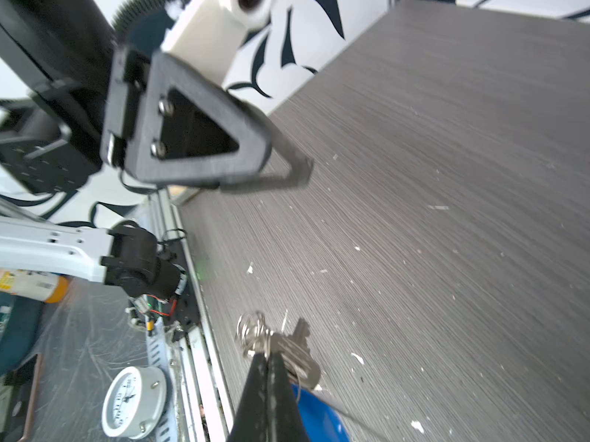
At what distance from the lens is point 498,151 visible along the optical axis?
14.53 inches

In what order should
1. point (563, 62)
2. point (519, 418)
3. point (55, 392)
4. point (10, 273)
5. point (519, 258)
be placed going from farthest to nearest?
point (10, 273) → point (55, 392) → point (563, 62) → point (519, 258) → point (519, 418)

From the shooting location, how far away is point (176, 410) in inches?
13.57

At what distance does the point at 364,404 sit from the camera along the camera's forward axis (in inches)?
11.17

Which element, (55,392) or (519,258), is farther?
(55,392)

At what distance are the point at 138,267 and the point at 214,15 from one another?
0.329m

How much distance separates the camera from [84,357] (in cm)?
45.6

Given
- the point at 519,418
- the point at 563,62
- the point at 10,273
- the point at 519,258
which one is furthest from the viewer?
the point at 10,273

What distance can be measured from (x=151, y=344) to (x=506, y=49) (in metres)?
0.754

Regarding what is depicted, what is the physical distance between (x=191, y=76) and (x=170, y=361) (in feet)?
1.351

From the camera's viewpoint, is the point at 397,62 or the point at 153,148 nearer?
the point at 153,148

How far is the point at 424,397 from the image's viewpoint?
0.891ft

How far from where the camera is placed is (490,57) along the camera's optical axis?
1.476 feet

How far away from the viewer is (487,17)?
19.62 inches

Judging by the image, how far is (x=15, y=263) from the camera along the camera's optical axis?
28.7cm

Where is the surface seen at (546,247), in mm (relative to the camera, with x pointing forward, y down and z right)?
(301, 26, 266)

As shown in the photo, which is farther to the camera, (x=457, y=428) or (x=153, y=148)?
(x=457, y=428)

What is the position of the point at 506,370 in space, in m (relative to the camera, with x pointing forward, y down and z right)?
(0.263, 0.135, 0.201)

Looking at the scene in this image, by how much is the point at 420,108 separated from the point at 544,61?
6.29 inches

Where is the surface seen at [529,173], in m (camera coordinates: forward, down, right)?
(0.342, -0.055, 0.284)

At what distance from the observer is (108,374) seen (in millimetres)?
415

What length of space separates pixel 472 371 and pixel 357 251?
16.6 cm

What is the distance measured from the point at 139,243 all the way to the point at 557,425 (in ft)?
1.646
